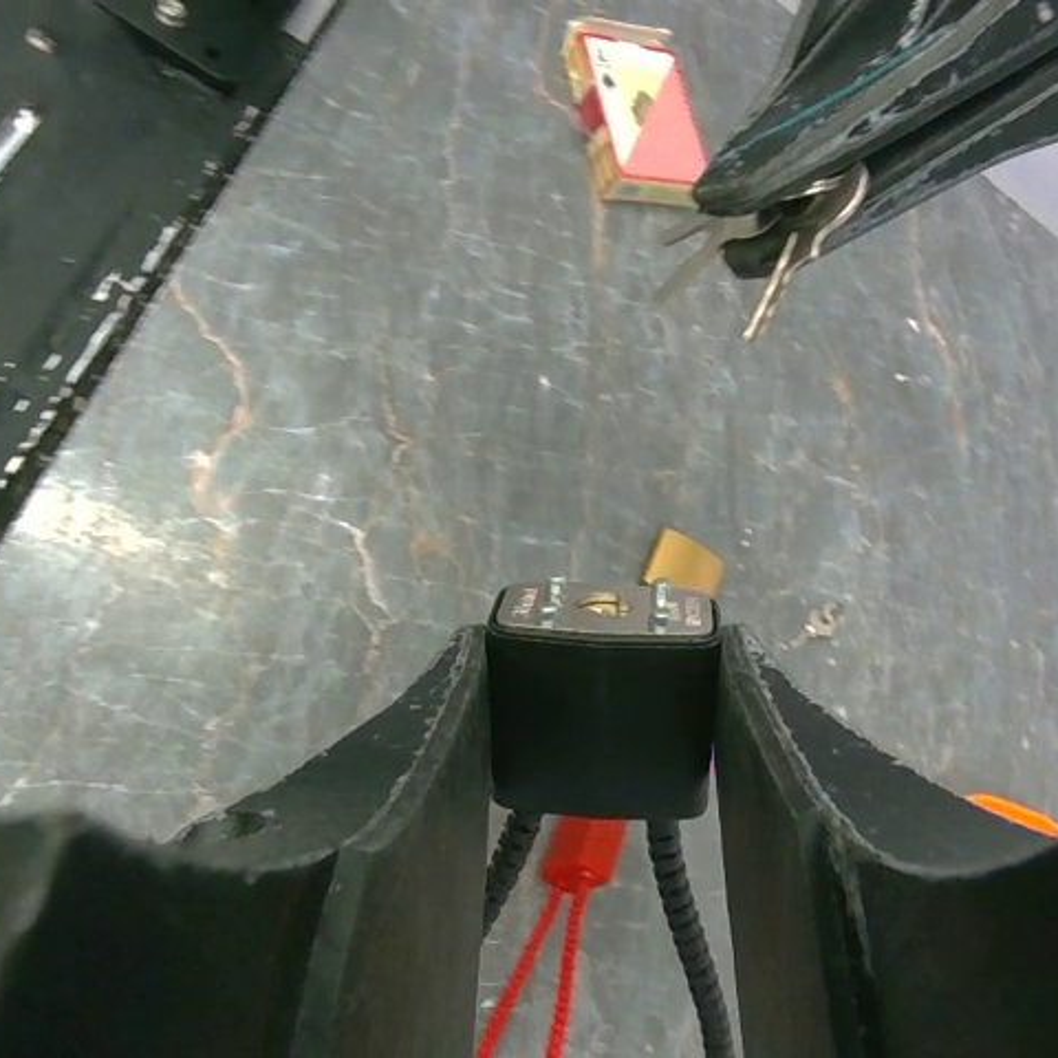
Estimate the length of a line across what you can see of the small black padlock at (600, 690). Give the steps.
Actual size ~ 3.4 cm
Endpoints: (595, 817), (605, 585)
Apparent size = sqrt((605 - 595)**2 + (817 - 585)**2) = 232 px
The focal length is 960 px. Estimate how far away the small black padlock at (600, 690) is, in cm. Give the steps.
Distance = focal length * actual size / apparent size = 960 * 3.4 / 232 = 14.1 cm
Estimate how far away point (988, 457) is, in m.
0.623
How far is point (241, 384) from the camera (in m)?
0.380
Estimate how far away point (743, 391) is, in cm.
52.3
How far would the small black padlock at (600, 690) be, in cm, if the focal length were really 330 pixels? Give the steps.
Distance = focal length * actual size / apparent size = 330 * 3.4 / 232 = 4.8 cm
